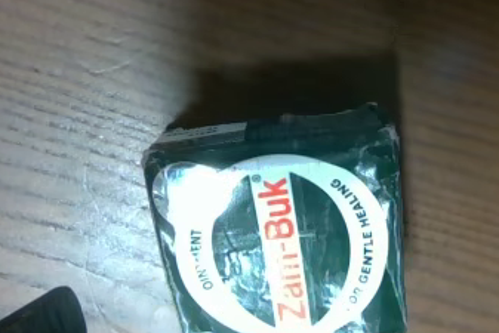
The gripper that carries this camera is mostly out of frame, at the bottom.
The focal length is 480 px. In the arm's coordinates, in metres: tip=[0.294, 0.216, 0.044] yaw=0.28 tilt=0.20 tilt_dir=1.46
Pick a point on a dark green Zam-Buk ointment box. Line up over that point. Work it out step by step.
Dark green Zam-Buk ointment box: at (274, 191)
Spot straight below the gripper: (305, 254)
Gap right in the picture ~ -0.008 m
Gap up in the picture ~ 0.017 m
Picture right, in the arm's axes = (cos(yaw), sin(yaw)) = (cos(0.28), sin(0.28)) = (0.961, 0.276)
Picture up, in the arm's axes = (-sin(yaw), cos(yaw)) = (-0.276, 0.961)
Move = gap right * picture right + gap up * picture up = -0.008 * (0.961, 0.276) + 0.017 * (-0.276, 0.961) = (-0.012, 0.014) m
New position = tip + move = (0.294, 0.216) + (-0.012, 0.014) = (0.282, 0.230) m
Distance to move = sqrt((-0.012)**2 + 0.014**2) = 0.018 m
Lined up already (within 0.02 m)? 0.018 < 0.02, so yes
